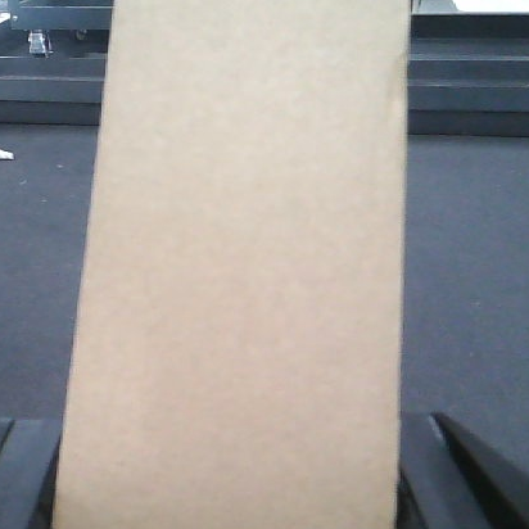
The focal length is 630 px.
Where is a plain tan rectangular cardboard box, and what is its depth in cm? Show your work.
Location: (229, 464)
Edges: (79, 302), (400, 311)
Span in the image = √((400 - 79)² + (311 - 302)²) = 321 px
Physical span ≈ 4.6 cm
Distance from the camera = focal length × physical span / span in the image = 630 × 4.6 / 321 = 9.0 cm
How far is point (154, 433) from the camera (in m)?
0.089
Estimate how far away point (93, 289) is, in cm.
9.4
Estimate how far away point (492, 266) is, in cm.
70.5
